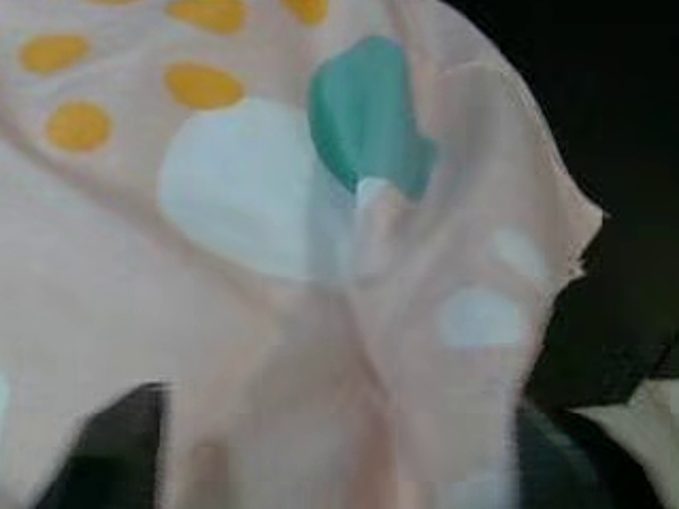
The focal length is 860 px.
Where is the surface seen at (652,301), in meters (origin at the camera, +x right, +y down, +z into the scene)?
(0.286, 0.044, 0.820)

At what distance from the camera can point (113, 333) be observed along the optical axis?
0.14 metres

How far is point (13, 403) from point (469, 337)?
6.9 cm

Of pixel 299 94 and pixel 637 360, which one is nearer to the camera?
pixel 299 94

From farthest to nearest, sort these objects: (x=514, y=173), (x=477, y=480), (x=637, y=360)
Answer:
1. (x=637, y=360)
2. (x=514, y=173)
3. (x=477, y=480)

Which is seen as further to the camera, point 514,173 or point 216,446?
point 514,173

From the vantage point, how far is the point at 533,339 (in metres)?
0.13

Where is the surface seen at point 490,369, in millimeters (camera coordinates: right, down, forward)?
(22, 17, 128)

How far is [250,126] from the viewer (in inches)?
6.73

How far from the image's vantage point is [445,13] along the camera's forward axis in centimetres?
20.5

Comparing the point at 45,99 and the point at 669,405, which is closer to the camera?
the point at 45,99

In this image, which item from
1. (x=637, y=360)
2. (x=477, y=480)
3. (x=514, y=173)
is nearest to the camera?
(x=477, y=480)

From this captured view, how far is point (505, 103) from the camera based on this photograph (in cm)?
17.9

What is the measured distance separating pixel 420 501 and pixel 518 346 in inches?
1.09

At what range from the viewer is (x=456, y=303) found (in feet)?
0.45

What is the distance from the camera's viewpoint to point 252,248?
15.1 centimetres

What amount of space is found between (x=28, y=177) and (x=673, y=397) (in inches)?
35.20

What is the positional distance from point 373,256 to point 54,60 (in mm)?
79

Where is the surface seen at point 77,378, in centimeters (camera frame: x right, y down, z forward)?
(-4.1, 1.9, 13.0)

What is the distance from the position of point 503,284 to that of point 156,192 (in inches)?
2.48

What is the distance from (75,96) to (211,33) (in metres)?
0.04

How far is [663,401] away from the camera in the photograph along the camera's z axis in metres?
0.92

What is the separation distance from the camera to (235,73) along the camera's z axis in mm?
180
